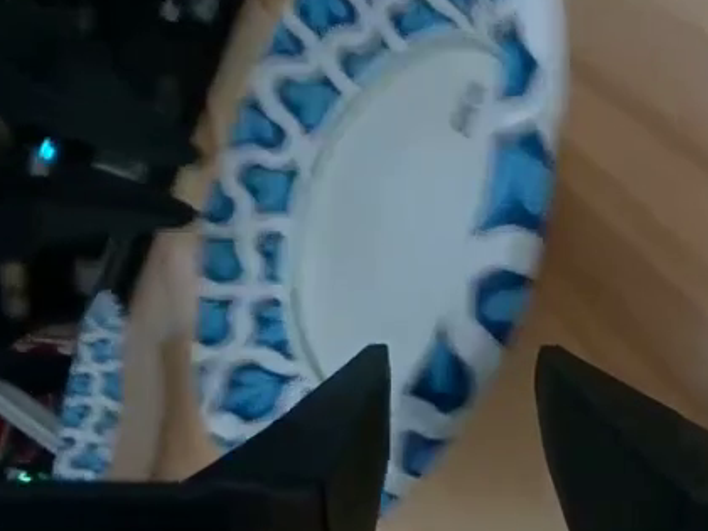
the surface at x=533, y=523 vs the surface at x=189, y=407 nearer camera ... surface at x=533, y=523
camera range to the surface at x=245, y=238 (metres) ... 0.24
depth of the surface at x=548, y=403 (metres) ... 0.09
the surface at x=533, y=523 / the surface at x=707, y=284 distance (metres) ... 0.07
3D distance between the surface at x=548, y=403 and the surface at x=245, y=238 (metres) ... 0.17
farther target (the surface at x=331, y=149, the surface at x=707, y=284) ... surface at x=331, y=149
spatial distance the surface at x=189, y=407 to the surface at x=553, y=423 (metres) ... 0.30
